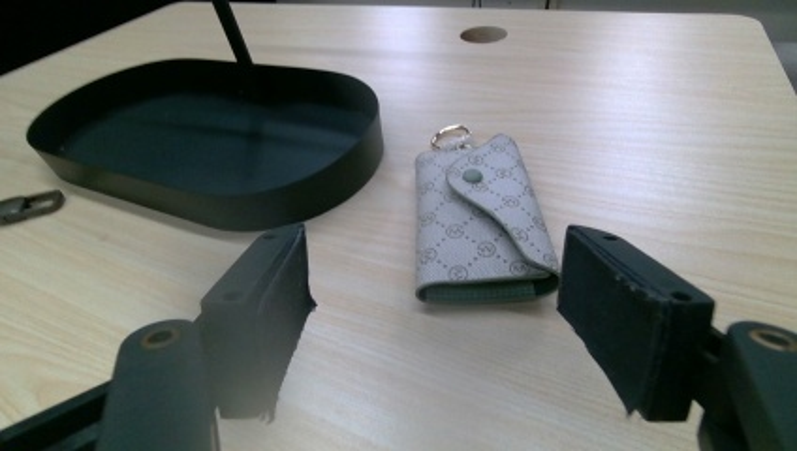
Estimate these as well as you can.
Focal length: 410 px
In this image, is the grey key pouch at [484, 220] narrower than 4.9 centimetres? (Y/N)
N
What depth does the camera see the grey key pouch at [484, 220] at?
19.9 centimetres
